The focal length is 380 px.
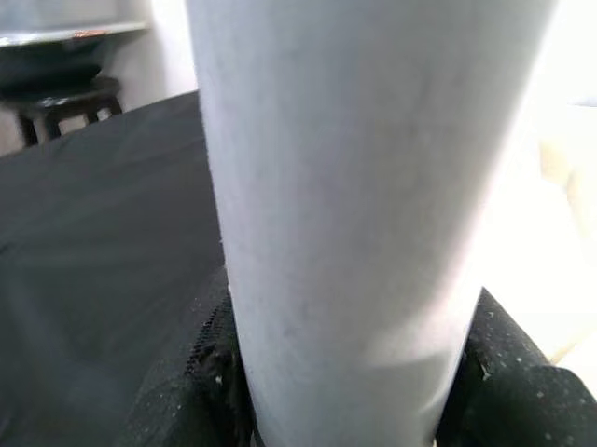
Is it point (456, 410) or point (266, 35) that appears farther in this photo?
point (456, 410)

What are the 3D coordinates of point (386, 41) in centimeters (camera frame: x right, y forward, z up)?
(0.9, 3.9, 1.8)

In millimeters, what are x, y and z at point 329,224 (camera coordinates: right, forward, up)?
(4, 49, -1)

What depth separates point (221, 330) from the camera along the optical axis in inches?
2.58

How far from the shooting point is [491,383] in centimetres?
5.7

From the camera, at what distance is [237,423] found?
62 mm

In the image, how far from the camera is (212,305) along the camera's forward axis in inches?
2.74

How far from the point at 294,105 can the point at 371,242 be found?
2.0 cm

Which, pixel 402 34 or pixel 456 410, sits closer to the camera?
pixel 402 34

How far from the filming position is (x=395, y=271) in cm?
5.2

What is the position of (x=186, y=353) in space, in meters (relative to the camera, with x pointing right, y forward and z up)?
(-0.019, 0.062, -0.022)

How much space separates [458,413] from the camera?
0.06 meters

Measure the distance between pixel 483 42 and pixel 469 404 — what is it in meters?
0.05

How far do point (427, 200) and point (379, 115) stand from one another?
0.042ft

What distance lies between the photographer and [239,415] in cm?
6.3

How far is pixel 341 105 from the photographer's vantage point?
0.04 metres

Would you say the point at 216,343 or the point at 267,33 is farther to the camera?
the point at 216,343

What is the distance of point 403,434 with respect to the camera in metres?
0.06

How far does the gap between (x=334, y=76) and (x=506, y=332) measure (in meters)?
0.05

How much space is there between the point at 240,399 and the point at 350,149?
0.05 meters
